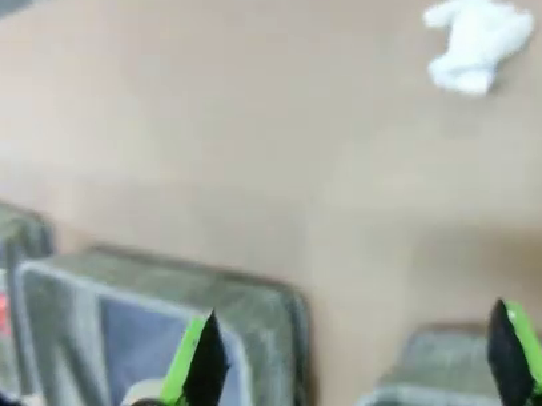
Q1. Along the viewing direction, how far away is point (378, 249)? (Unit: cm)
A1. 33.3 cm.

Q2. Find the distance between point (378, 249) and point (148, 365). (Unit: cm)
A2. 28.0 cm.

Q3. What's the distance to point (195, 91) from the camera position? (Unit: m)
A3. 0.415 m.

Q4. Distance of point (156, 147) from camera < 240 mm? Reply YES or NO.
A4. NO.

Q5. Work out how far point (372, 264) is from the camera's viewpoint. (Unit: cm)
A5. 33.7 cm.

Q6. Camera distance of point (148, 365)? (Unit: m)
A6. 0.474 m.

